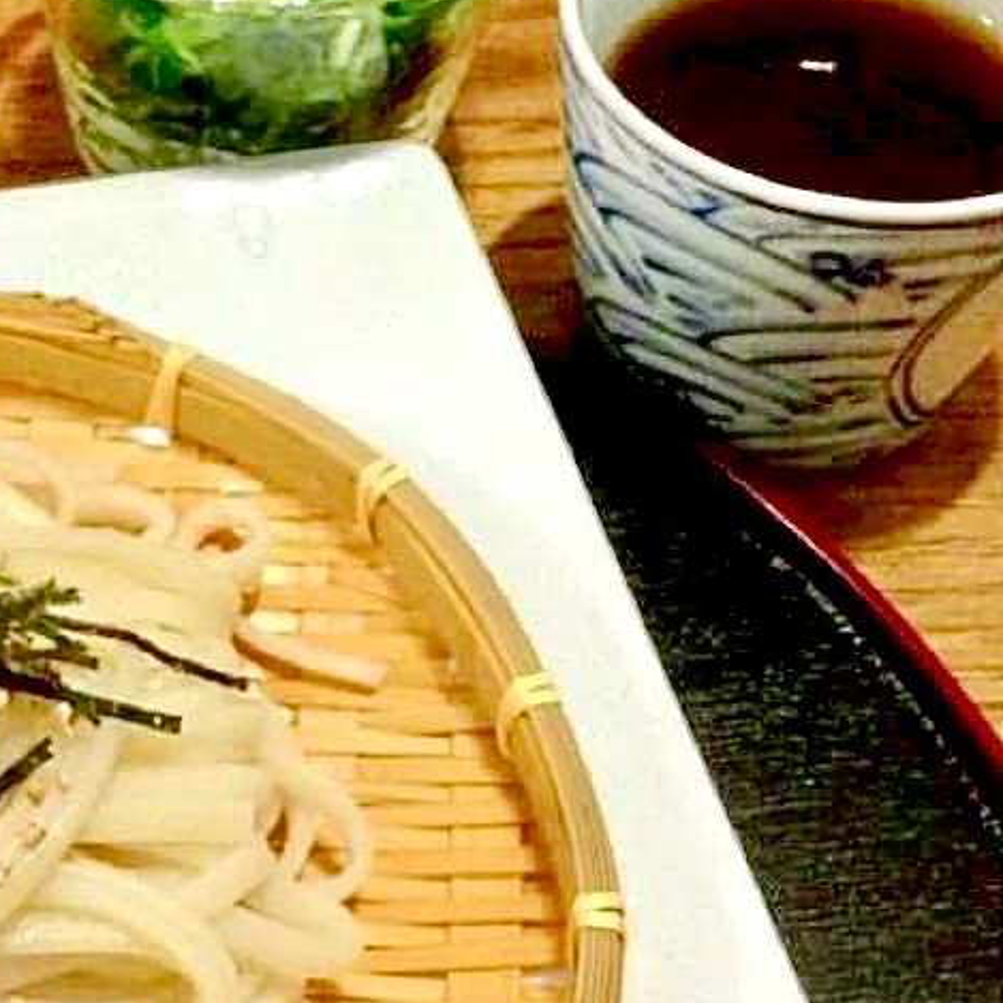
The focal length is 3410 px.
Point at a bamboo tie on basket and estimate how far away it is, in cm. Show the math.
Position in the image: (167, 388)
Edge pixels: (155, 428), (180, 345)
Size in the image = sqrt((180 - 155)^2 + (428 - 345)^2) = 87 px
True size: about 1.4 cm
Depth = focal length * true size / size in the image = 3410 * 1.4 / 87 = 54.9 cm
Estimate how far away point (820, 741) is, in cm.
55.9
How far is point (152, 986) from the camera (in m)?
0.514
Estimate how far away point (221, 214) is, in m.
0.596
